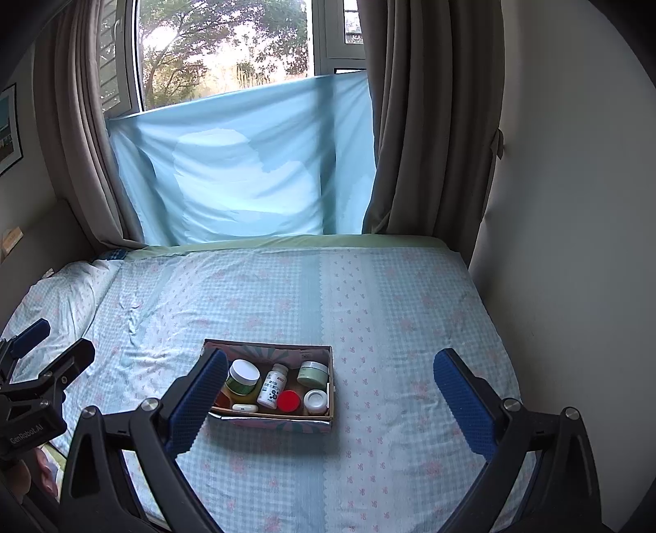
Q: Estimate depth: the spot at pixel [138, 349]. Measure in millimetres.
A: Somewhere near 593 mm.
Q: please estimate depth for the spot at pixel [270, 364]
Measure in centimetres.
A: The spot at pixel [270, 364] sits about 56.2 cm away.
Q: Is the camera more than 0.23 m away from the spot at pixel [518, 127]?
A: Yes.
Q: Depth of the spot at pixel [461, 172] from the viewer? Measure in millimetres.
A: The depth is 774 mm.
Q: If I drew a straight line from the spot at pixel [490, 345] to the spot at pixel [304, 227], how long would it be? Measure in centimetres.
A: That's roughly 92.2 cm.
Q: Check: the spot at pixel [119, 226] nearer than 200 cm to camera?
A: Yes.
